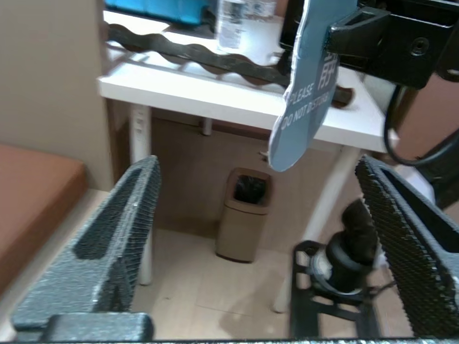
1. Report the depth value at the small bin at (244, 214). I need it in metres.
1.047 m
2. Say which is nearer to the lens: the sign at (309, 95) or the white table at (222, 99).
The sign
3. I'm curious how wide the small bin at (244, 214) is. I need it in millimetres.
150 mm
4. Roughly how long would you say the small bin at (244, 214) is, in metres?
0.353 m
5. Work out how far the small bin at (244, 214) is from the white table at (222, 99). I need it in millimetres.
527 mm
